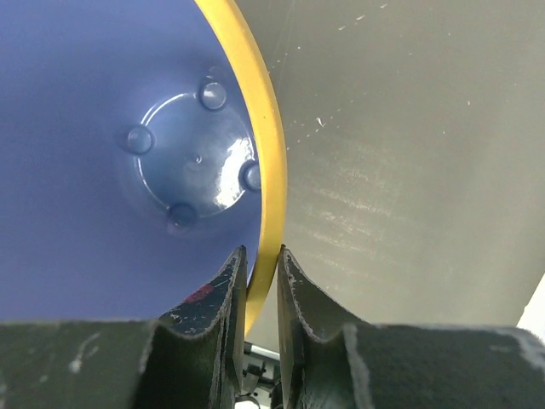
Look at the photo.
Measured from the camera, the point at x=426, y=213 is 41 centimetres away.
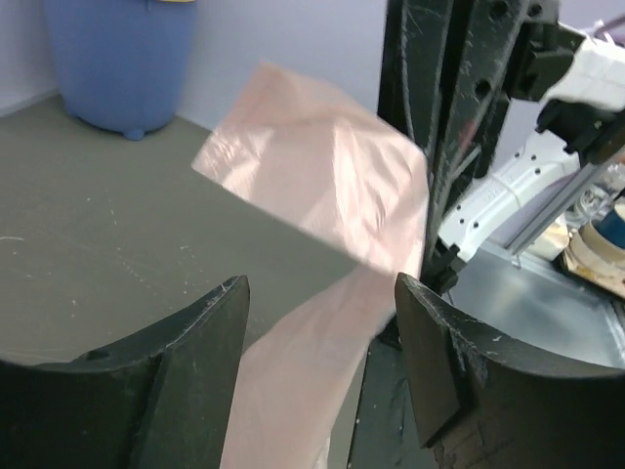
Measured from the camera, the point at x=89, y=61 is 59 centimetres away.
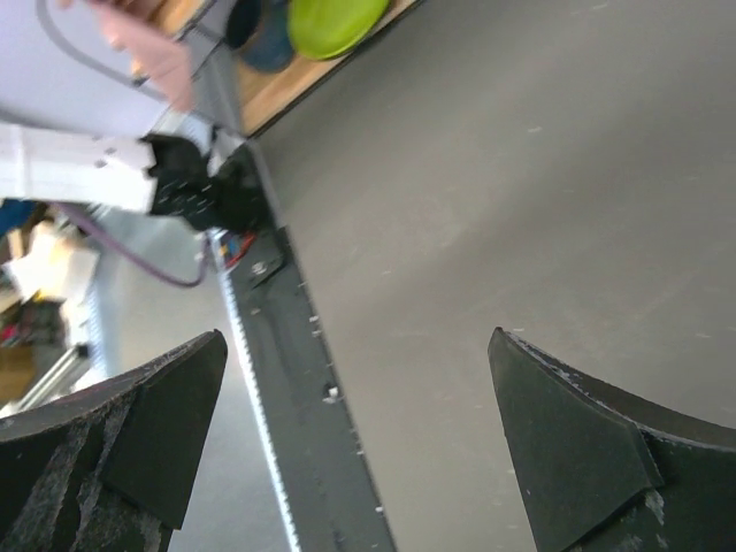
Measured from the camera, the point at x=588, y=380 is 10 centimetres away.
